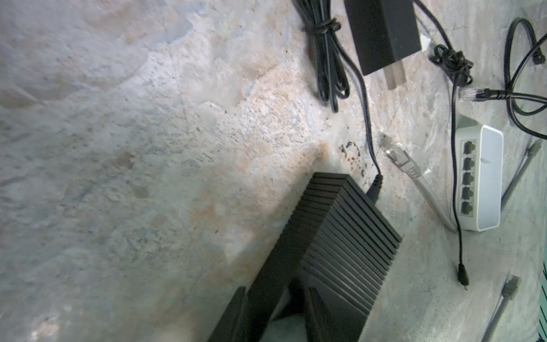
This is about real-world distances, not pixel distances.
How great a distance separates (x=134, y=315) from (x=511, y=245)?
20.39 inches

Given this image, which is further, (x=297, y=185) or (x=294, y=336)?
(x=297, y=185)

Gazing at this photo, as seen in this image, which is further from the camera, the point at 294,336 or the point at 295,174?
the point at 295,174

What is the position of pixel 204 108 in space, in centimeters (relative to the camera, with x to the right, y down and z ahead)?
(-3.3, -2.8, 9.9)

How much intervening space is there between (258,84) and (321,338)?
10.8 cm

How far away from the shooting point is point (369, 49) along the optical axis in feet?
0.461

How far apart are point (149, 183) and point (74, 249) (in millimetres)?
33

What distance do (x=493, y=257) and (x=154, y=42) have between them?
0.457 meters

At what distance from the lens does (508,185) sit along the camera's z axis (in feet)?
1.046

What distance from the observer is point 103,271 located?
3.18 inches

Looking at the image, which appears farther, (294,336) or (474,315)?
(474,315)

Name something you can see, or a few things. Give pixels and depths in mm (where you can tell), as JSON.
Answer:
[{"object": "black adapter", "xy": [380, 27], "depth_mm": 130}, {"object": "table", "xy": [114, 149], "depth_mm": 83}, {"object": "white five-port box", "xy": [478, 178], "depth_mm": 205}, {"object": "thin black lead", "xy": [368, 119], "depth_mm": 154}, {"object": "black patch cable", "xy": [494, 93]}]

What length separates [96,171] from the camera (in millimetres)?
80

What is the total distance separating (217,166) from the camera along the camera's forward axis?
102mm

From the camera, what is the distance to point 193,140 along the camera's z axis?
0.318ft

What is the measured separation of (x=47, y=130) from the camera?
74mm

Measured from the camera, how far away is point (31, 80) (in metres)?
0.072

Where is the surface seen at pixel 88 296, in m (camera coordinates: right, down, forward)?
(-0.071, 0.045, 0.078)
